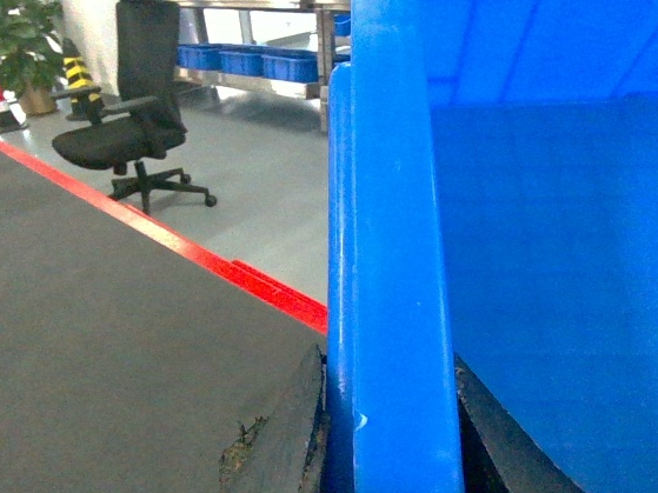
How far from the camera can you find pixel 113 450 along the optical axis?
406 millimetres

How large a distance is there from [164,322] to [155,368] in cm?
7.5

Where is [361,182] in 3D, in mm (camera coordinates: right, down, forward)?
(6, -11, 85)

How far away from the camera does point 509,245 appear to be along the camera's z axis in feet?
0.814

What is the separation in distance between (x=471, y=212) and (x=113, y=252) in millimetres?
599

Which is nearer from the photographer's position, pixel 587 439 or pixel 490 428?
pixel 490 428

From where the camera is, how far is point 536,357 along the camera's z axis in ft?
0.745

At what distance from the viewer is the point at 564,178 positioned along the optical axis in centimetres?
26.6

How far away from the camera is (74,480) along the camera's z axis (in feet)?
1.259

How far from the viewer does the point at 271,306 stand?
55.5 cm

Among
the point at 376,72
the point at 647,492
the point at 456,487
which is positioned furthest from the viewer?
the point at 647,492

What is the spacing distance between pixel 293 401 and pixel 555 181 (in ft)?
0.769

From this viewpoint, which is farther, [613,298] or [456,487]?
[613,298]

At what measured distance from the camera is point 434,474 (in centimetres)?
6.5

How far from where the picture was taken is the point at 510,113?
0.279m

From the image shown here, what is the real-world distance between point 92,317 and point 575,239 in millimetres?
531

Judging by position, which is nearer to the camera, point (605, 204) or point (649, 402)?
point (649, 402)

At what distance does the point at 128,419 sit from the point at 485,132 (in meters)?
0.386

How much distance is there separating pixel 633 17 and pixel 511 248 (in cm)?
12.2

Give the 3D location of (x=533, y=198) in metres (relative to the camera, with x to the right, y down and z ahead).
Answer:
(0.113, -0.027, 0.261)

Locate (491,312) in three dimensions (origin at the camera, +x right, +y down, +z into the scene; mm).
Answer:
(81, 33, 235)

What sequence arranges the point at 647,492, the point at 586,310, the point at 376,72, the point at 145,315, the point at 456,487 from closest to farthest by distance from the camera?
1. the point at 456,487
2. the point at 376,72
3. the point at 647,492
4. the point at 586,310
5. the point at 145,315

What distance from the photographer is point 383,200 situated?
84 mm
